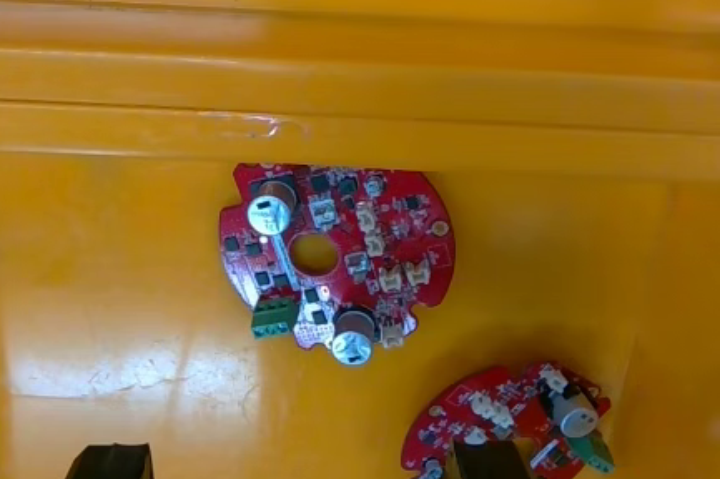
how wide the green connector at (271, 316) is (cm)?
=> approx. 1.7 centimeters
